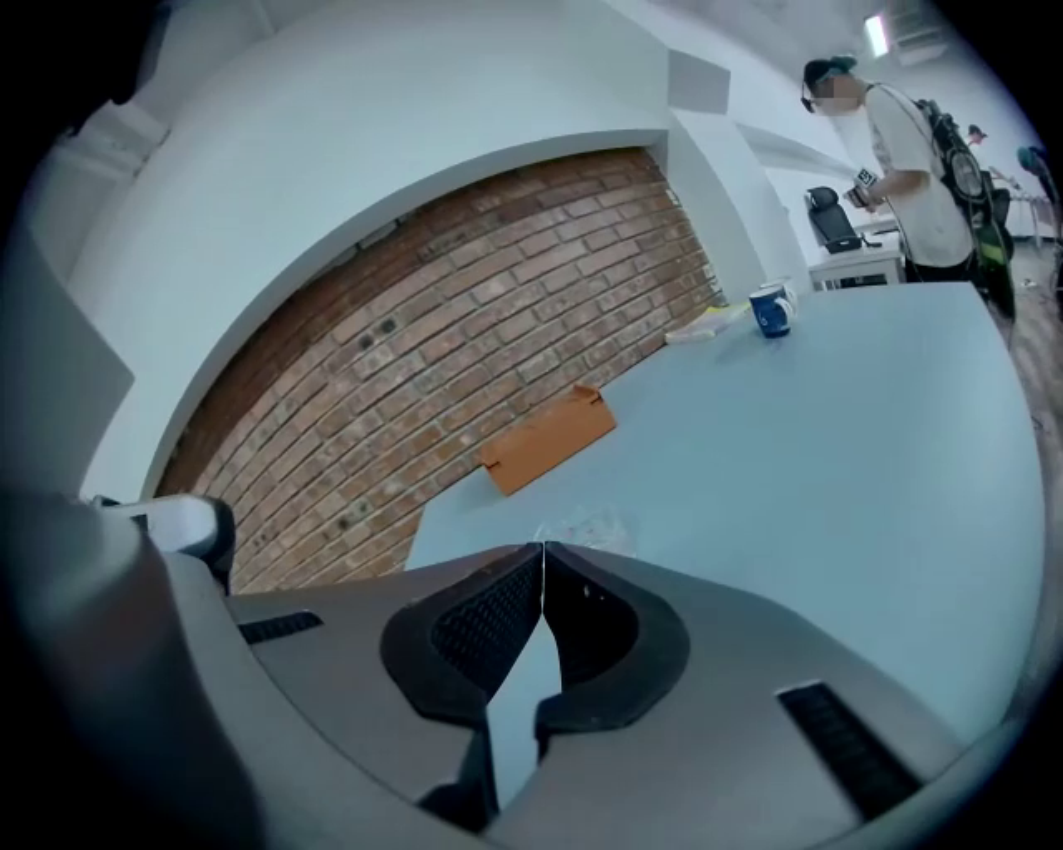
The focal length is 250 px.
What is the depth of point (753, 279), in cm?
63.2
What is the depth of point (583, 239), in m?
0.63
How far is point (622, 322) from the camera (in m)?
0.70
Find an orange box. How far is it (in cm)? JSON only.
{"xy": [567, 425], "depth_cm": 43.2}
